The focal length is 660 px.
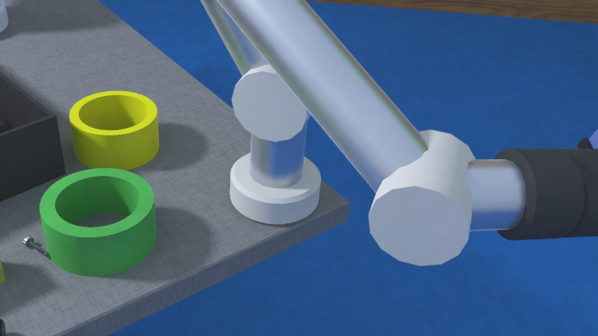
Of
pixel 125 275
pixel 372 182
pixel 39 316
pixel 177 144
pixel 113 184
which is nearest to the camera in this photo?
pixel 372 182

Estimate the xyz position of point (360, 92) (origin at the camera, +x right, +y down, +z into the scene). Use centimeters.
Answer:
(4.7, -5.8, 50.6)

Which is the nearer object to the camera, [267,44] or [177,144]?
[267,44]

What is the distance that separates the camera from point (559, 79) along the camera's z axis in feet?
8.464

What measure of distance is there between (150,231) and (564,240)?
1.455 metres

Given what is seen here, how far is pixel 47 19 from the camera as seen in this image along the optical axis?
103.9 cm

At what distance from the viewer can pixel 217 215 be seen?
69.1cm

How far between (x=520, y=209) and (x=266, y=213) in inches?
10.31

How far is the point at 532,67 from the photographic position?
8.687ft

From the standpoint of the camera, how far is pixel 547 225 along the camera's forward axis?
1.667ft

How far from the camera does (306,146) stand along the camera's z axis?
206.4 cm

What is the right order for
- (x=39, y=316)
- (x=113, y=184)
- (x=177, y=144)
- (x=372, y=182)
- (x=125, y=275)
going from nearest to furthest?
(x=372, y=182)
(x=39, y=316)
(x=125, y=275)
(x=113, y=184)
(x=177, y=144)

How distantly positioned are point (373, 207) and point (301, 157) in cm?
20.1

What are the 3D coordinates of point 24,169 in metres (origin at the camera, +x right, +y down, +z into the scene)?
(-0.283, 0.002, 0.684)

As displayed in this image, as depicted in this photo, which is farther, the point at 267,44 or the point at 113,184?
the point at 113,184

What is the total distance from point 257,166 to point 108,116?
8.93 inches

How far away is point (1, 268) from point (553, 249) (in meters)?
1.510

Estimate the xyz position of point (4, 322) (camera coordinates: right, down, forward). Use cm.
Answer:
(-24.0, 12.6, 54.1)

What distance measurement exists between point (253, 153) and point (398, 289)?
1019mm

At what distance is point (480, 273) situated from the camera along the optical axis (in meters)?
1.664

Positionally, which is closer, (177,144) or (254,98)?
(254,98)

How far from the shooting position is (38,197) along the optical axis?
69.1 centimetres

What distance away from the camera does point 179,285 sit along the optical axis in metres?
0.618
